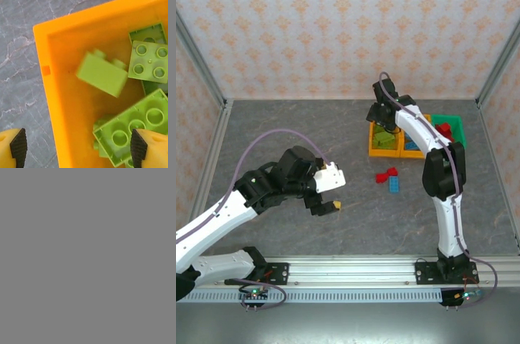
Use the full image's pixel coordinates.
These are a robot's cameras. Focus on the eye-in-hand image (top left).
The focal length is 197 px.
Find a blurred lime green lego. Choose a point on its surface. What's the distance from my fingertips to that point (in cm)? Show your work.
Where the fingertips would meet: pixel (78, 137), depth ~ 9.3 cm
Blurred lime green lego: pixel (102, 73), depth ~ 13.9 cm
Forward = object depth - fingertip depth = 13.9 - 9.3 = 4.6 cm
Right of the fingertips ~ 1.7 cm
Down from the fingertips ~ -2.8 cm
Distance = sqrt(forward**2 + right**2 + down**2) = sqrt(4.6**2 + 1.7**2 + (-2.8)**2) = 5.6 cm
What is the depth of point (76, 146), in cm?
14.3
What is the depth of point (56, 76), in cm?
14.0
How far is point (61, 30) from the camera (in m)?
0.139
